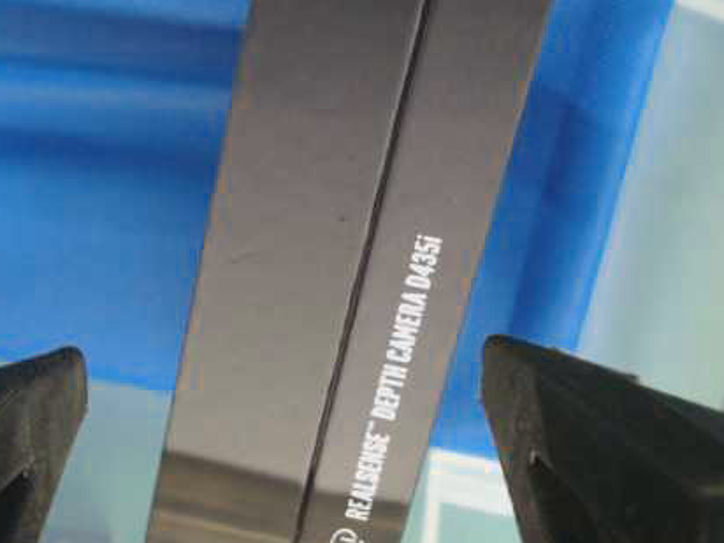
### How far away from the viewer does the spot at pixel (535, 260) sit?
~306 mm

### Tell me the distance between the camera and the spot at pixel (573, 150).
~296 mm

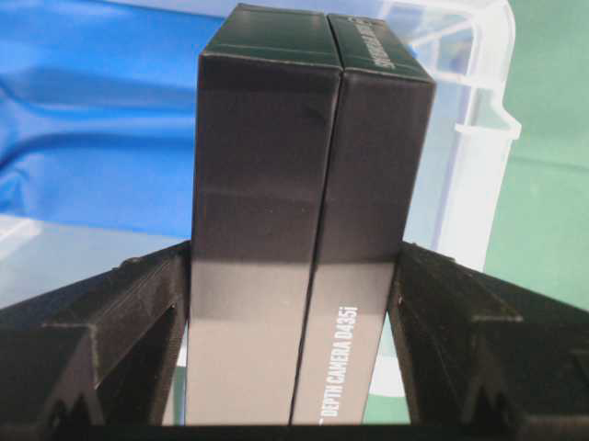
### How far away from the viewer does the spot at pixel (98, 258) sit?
~442 mm

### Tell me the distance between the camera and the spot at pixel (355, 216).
~139 mm

